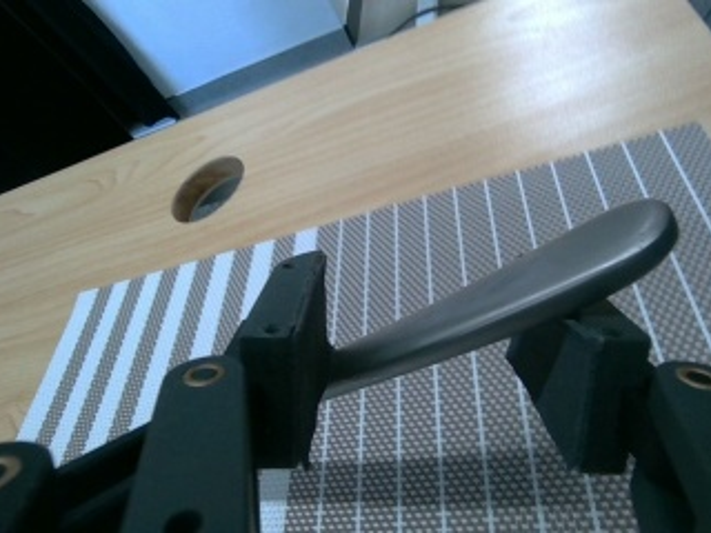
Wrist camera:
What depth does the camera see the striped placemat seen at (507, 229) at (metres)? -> roughly 0.169 metres
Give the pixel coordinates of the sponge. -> I don't see a sponge.
